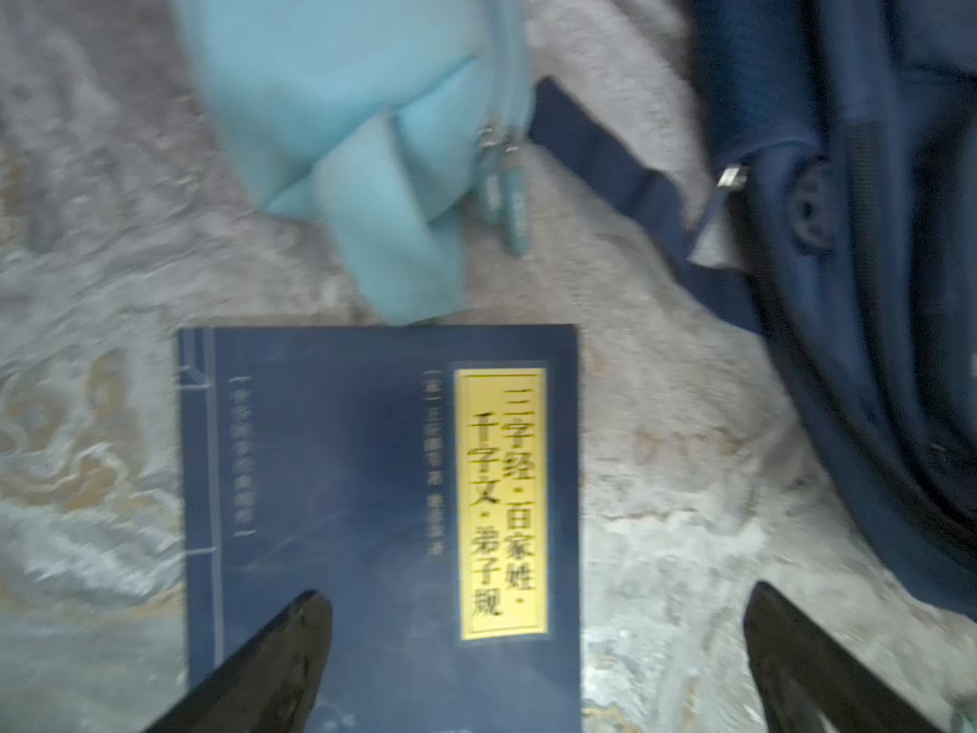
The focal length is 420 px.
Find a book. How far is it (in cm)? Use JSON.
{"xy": [369, 502], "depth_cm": 14.8}
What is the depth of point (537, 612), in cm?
15.8
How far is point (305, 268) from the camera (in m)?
0.152
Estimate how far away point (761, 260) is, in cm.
17.6
